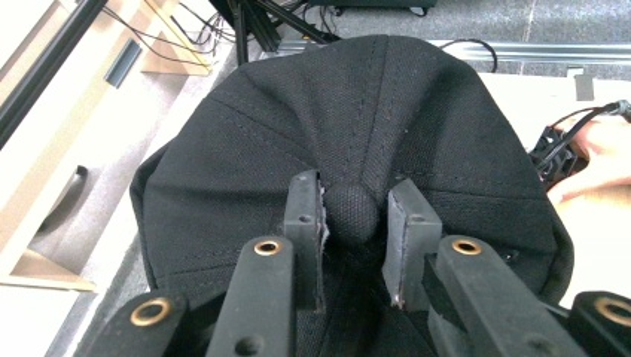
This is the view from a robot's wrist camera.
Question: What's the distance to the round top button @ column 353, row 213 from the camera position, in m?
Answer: About 0.096 m from the camera.

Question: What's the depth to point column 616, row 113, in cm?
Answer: About 34.7 cm.

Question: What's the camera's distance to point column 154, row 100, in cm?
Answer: Looks like 182.2 cm.

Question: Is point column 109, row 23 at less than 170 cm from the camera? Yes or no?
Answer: yes

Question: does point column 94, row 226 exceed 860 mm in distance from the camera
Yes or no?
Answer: yes

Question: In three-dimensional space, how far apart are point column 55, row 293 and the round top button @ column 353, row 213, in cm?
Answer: Around 167.5 cm, point to point.

